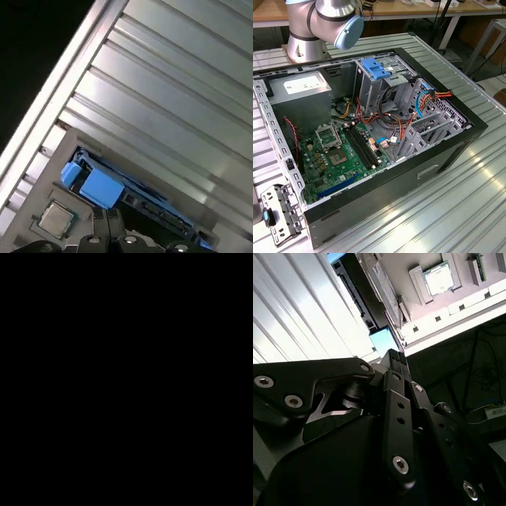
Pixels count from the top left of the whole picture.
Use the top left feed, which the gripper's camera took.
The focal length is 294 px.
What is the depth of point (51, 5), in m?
1.22
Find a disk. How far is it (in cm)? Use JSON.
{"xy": [100, 186], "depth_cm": 20.9}
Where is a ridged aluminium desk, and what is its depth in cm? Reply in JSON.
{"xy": [207, 74], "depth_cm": 37.6}
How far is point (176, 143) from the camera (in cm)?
37.1
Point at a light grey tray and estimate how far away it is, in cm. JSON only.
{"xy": [46, 178], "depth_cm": 35.8}
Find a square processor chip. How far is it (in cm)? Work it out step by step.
Pixel: (55, 218)
Endpoints: (44, 212), (69, 228)
Apparent size = √((69 − 44)² + (228 − 212)²) = 30 px
Real size ≈ 3.5 cm
Depth = focal length × real size ÷ apparent size = 294 × 3.5 ÷ 30 = 34.3 cm
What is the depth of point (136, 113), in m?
0.37
